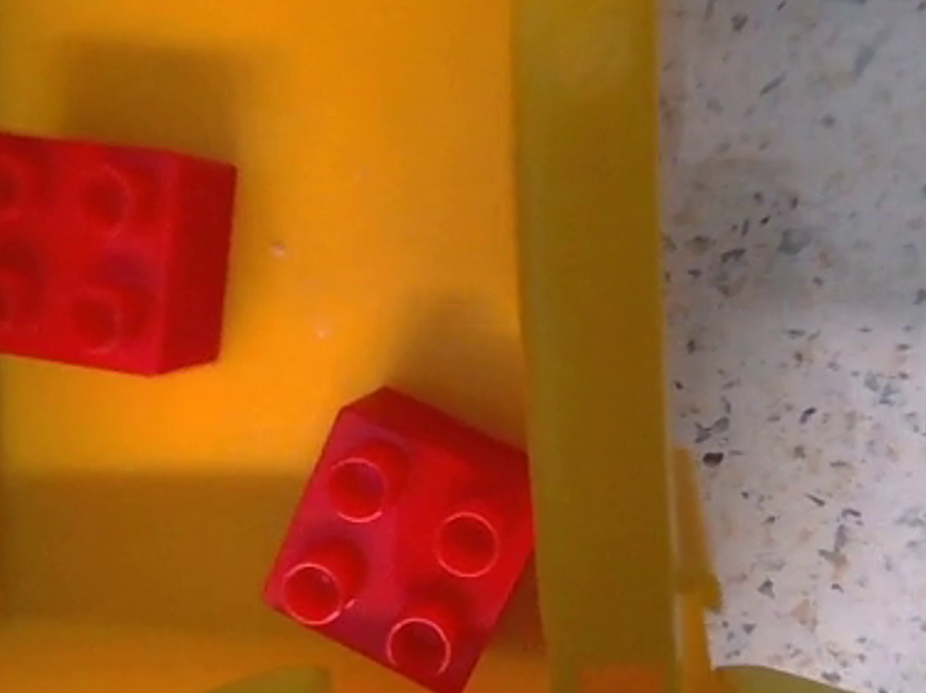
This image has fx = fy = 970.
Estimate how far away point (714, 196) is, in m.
0.140
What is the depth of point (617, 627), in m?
0.068
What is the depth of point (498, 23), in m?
0.141
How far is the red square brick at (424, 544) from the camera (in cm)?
13.1
